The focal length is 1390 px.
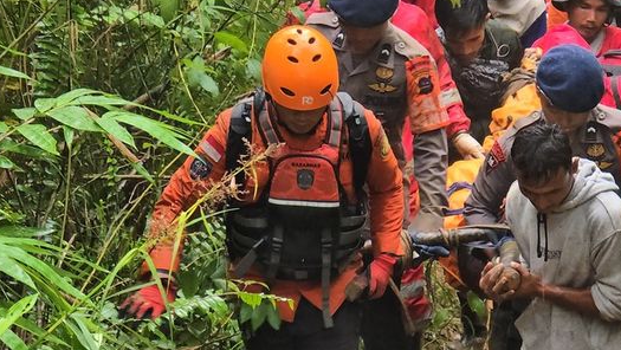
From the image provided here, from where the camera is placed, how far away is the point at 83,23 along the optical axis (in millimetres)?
6036

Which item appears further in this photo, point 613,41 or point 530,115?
point 613,41

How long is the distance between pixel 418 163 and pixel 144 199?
5.01ft

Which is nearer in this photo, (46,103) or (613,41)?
(46,103)

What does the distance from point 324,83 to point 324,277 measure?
2.71 ft

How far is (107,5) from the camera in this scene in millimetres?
6240

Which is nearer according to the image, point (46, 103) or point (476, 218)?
point (46, 103)

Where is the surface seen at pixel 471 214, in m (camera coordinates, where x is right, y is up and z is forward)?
(0.69, -0.17, 5.95)

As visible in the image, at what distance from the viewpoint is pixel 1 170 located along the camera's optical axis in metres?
5.14

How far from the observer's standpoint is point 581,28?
7758 millimetres

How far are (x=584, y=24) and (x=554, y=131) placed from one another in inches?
115

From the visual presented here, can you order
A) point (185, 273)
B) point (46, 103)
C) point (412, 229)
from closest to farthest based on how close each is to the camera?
point (46, 103) → point (185, 273) → point (412, 229)

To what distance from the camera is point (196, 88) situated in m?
6.30

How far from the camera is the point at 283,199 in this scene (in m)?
5.47

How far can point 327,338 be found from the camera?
5.81 meters

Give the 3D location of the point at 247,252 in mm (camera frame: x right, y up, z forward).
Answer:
(-248, -308, 5589)

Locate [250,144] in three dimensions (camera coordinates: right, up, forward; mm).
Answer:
(-222, 112, 5177)

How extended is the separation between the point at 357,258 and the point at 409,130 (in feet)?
3.86

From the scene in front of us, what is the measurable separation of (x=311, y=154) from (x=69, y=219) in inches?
39.7

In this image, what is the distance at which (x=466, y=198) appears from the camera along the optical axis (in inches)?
260

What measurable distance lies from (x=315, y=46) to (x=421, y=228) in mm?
1308

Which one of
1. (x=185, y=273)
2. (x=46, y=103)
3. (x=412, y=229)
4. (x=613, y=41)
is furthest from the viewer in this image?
(x=613, y=41)

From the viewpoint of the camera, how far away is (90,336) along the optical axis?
146 inches
